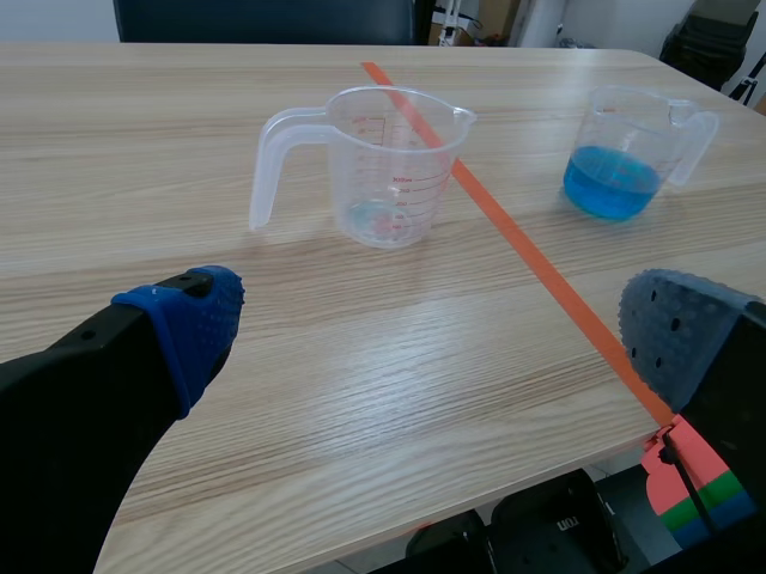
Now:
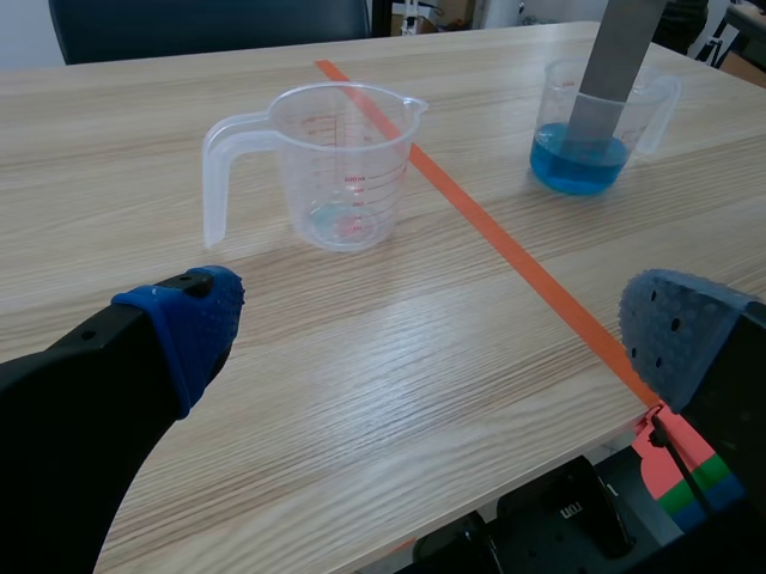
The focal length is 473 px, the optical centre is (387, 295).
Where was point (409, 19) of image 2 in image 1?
[448, 29]
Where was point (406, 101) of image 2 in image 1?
[456, 110]
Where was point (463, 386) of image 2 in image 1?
[486, 386]
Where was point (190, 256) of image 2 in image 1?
[234, 236]
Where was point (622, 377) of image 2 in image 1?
[638, 394]
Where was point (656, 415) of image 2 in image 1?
[667, 434]
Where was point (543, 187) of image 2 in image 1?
[574, 207]
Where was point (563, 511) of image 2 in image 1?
[559, 523]
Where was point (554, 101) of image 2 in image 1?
[594, 125]
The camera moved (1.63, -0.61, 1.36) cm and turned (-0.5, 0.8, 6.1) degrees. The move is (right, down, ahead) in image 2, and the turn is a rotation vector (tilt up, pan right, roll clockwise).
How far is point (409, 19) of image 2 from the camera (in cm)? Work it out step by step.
In image 1: (448, 29)
Lens distortion: small
Corrected for the turn = (448, 29) rotated by (0.5, -0.8, -6.1) degrees = (413, 19)
Disparity in x = 413 − 409 = 4 px, too small to triangulate
Depth ≈ 199.3 cm
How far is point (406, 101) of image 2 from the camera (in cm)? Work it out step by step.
In image 1: (456, 110)
Lens distortion: small
Corrected for the turn = (456, 110) rotated by (0.5, -0.8, -6.1) degrees = (429, 100)
Disparity in x = 429 − 406 = 23 px
Pixels from centre = 429 − 387 = 42 px
Depth = (focal length × move right − pixels from centre × move ahead) / disparity = (473 × 1.63 − 42 × 1.36) / 23 = (770.99 − 57.12) / 23 = 713.87 / 23 = 31.0 cm
